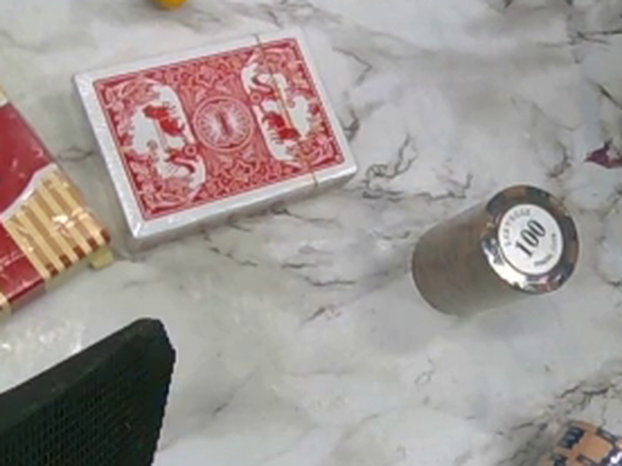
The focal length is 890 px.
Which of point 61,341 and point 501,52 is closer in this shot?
point 61,341

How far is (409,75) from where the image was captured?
0.389 meters

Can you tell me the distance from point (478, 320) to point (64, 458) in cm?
27.4

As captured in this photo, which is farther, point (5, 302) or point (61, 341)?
point (61, 341)

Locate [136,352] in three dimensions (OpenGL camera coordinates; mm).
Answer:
(-26, -18, -140)

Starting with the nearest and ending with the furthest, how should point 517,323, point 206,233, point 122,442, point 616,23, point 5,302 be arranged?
point 122,442
point 5,302
point 206,233
point 517,323
point 616,23

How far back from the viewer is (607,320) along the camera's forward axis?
0.385 m

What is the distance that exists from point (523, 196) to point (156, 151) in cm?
13.4

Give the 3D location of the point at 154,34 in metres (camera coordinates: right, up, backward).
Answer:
(-0.061, 0.079, -0.363)

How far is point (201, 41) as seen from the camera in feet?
1.205

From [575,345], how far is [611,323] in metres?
0.023

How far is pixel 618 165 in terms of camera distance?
1.341 ft

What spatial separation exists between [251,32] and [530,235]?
0.485ft

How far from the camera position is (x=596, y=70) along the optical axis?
0.419 m

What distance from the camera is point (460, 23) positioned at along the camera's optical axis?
0.404 m

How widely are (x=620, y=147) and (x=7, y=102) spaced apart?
0.268 m

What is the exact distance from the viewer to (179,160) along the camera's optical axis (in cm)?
33.3

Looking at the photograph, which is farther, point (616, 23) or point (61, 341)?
point (616, 23)

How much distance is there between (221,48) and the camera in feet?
1.144

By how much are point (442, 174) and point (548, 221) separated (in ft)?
0.257

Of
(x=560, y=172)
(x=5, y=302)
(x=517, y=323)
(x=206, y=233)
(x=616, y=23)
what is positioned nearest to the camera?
(x=5, y=302)

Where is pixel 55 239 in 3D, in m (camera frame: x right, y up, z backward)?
(-0.085, -0.002, -0.313)

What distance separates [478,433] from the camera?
1.170ft
